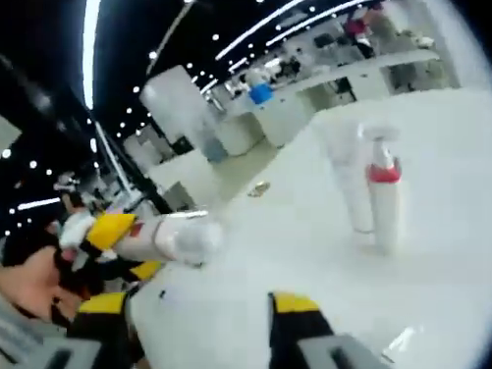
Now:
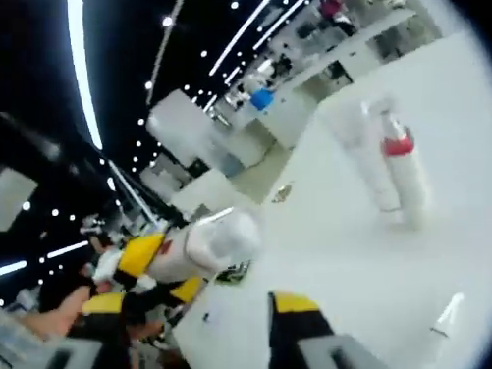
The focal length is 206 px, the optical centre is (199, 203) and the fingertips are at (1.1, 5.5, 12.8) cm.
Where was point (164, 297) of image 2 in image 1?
[124, 273]
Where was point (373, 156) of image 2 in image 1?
[358, 177]
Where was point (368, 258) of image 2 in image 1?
[332, 273]
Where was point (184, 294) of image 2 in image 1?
[142, 272]
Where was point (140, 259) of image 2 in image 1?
[109, 235]
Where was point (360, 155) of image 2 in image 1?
[346, 173]
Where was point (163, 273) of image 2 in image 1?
[128, 252]
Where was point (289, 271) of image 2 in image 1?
[251, 268]
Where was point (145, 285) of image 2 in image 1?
[109, 256]
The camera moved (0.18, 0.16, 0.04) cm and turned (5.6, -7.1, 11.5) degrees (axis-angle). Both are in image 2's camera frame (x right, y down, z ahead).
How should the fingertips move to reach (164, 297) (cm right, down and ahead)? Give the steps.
Same point in image 1: (124, 273)
Lens distortion: small
Corrected for the turn = (124, 273) rotated by (-5.6, 7.1, -11.5) degrees = (167, 305)
Shift in y = 305 − 297 = 8 px, too small to triangulate
Estimated depth ≈ 18.2 cm
Right of the camera ≈ -3.4 cm
Down from the camera ≈ 9.1 cm
Offset = (right, down, depth) − fingertips = (-3.4, 9.1, 18.2) − (1.1, 5.5, 12.8) = (-4.5, 3.6, 5.4) cm
Would closing now pinch that exact spot? no
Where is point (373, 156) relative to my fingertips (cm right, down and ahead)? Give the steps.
Same point in image 1: (358, 177)
Lens distortion: too large to triangulate
Estimated depth ≈ 15.6 cm
Right of the camera ≈ 18.5 cm
Down from the camera ≈ -5.0 cm
Offset = (right, down, depth) − fingertips = (18.5, -5.0, 15.6) − (1.1, 5.5, 12.8) = (17.4, -10.5, 2.8) cm
Would closing now pinch that exact spot? no
